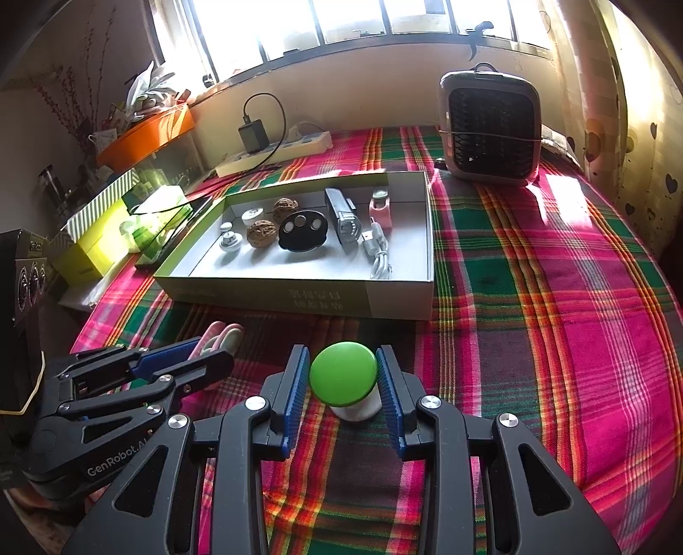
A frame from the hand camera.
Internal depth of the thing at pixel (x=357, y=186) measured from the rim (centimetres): 3.6
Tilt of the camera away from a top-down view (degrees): 46
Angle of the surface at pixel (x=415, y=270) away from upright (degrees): 89
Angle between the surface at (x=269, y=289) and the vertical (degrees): 2
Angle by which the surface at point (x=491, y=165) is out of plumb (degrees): 1
